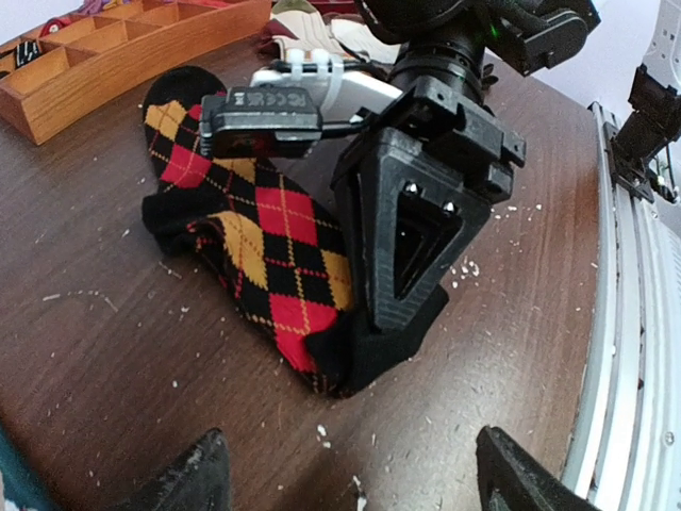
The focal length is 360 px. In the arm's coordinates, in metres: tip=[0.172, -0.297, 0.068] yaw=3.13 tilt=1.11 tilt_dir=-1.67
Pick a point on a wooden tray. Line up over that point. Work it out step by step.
Wooden tray: pixel (112, 50)
Where the gripper would land: (331, 467)
Gap right in the picture ≈ -0.226 m
Gap up in the picture ≈ 0.285 m
Picture right, in the arm's axes = (cos(yaw), sin(yaw)) = (cos(3.13), sin(3.13)) = (-1.000, 0.012)
Picture up, in the arm's axes = (-sin(yaw), cos(yaw)) = (-0.012, -1.000)
Move = gap right × picture right + gap up × picture up = -0.226 × (-1.000, 0.012) + 0.285 × (-0.012, -1.000) = (0.223, -0.288) m
Goal = tip + move = (0.172, -0.297) + (0.223, -0.288) = (0.395, -0.585) m
Distance to move = √(0.223² + (-0.288)²) = 0.364 m
Lined up to begin with (within 0.02 m)? 0.364 ≥ 0.02, so no
